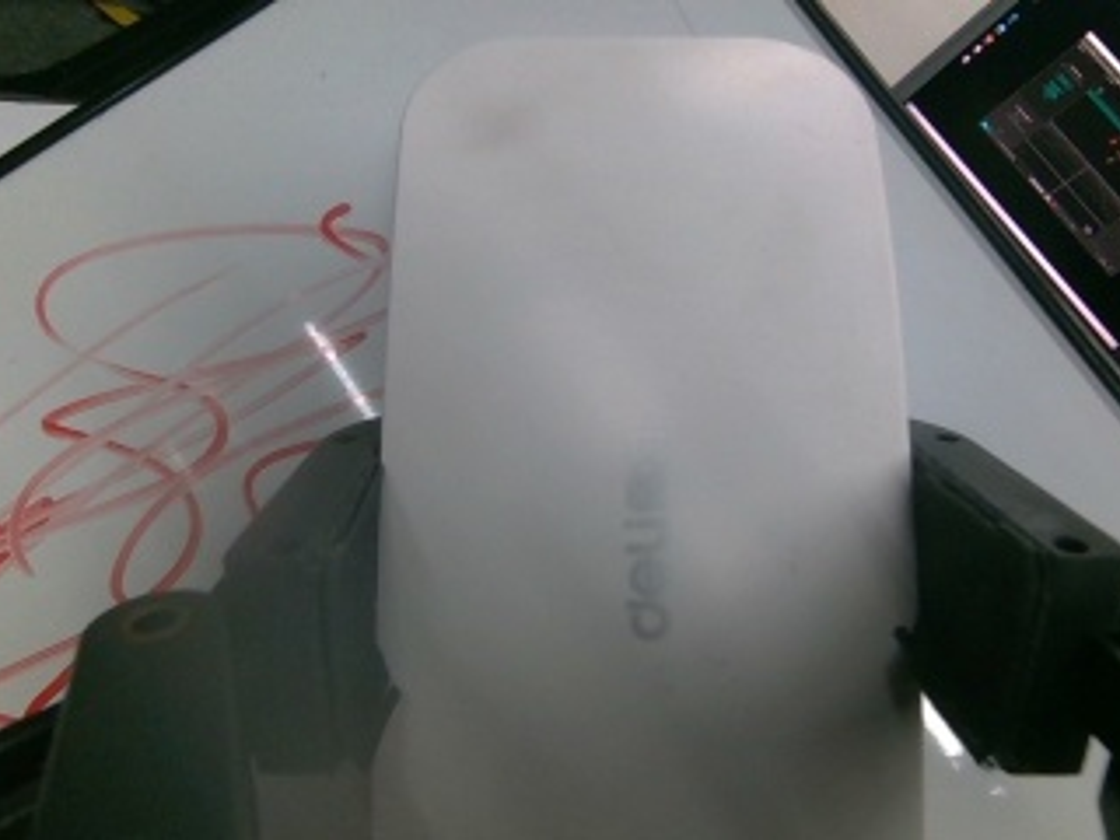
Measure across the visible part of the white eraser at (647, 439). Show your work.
Physical span ≈ 6.0 cm
Edge pixels: (383, 439), (908, 439)
Apparent span = 908 − 383 = 525 px
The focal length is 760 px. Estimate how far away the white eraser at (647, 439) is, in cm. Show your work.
Depth = focal length × physical span / apparent span = 760 × 6.0 / 525 = 8.7 cm
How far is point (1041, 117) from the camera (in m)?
1.312
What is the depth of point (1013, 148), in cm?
135.4
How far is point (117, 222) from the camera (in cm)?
12.2
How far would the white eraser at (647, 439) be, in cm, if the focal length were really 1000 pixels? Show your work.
Depth = focal length × physical span / apparent span = 1000 × 6.0 / 525 = 11.4 cm
